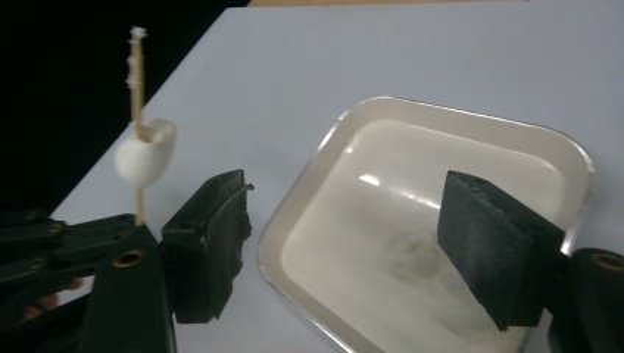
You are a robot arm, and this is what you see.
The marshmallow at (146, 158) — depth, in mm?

124 mm

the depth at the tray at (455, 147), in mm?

203 mm

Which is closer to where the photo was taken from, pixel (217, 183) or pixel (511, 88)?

pixel (217, 183)

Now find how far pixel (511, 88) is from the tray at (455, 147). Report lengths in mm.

56 mm

